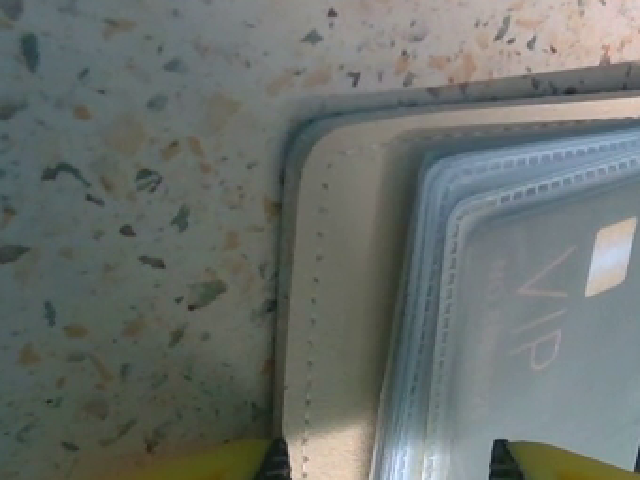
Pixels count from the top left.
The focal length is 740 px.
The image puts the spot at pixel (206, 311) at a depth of 82 millimetres.
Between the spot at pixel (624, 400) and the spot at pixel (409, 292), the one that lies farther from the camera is the spot at pixel (624, 400).
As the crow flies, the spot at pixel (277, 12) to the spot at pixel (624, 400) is 87 millimetres.
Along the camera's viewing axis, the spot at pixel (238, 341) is 87 millimetres out.
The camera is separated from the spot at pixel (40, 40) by 62 millimetres.
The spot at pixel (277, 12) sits 71 millimetres from the camera.
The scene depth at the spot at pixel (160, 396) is 84 millimetres.
